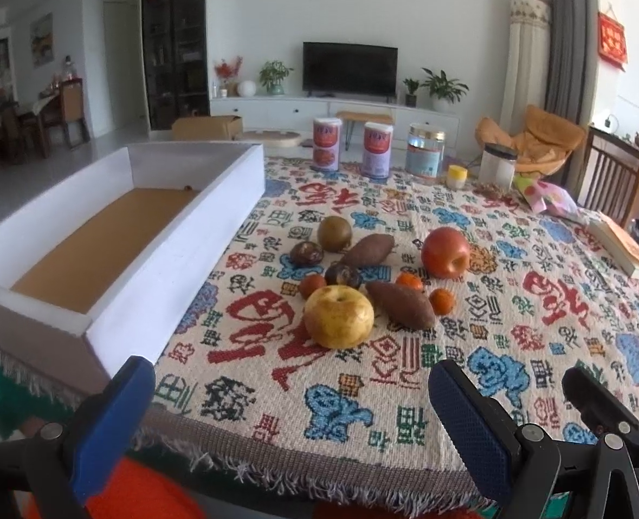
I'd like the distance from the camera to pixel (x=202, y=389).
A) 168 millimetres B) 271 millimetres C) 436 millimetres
B) 271 millimetres

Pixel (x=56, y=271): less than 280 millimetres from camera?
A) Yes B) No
B) No

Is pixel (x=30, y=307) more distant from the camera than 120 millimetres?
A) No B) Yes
B) Yes

